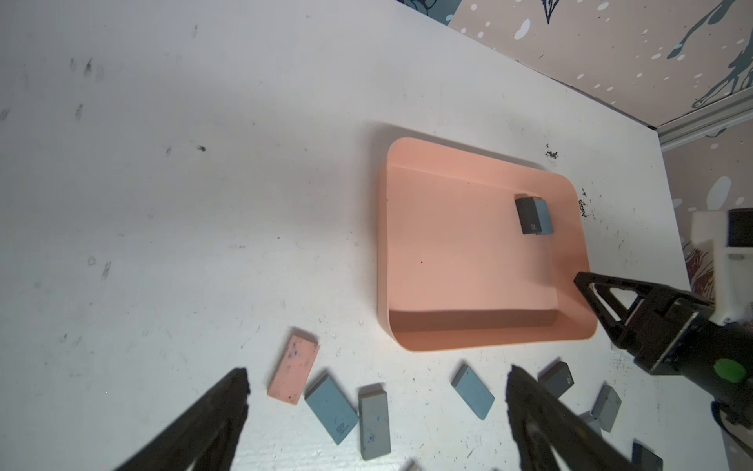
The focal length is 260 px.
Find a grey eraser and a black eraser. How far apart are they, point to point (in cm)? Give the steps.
Grey eraser: pixel (608, 404), depth ≈ 33.2 cm
Black eraser: pixel (524, 203), depth ≈ 34.5 cm
Offset in the image plane ≈ 25.8 cm
Depth offset = 34.5 − 33.2 = 1.3 cm
Straight-line distance = √(offset in the image plane² + depth offset²) = √(25.8² + 1.3²) = 25.8 cm
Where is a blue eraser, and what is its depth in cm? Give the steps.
Location: (469, 386)
Edge pixels: (457, 372), (488, 410)
Apparent span = √((488 − 457)² + (410 − 372)²) = 49 px
Actual span ≈ 4.9 cm
Depth = focal length × actual span ÷ apparent span = 260 × 4.9 ÷ 49 = 26.0 cm
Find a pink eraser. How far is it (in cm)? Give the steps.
Location: (288, 381)
Edge pixels: (279, 364), (308, 376)
Apparent span = √((308 − 279)² + (376 − 364)²) = 31 px
Actual span ≈ 2.4 cm
Depth = focal length × actual span ÷ apparent span = 260 × 2.4 ÷ 31 = 20.1 cm
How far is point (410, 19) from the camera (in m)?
0.356
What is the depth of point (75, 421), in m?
0.169
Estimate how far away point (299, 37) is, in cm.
28.7
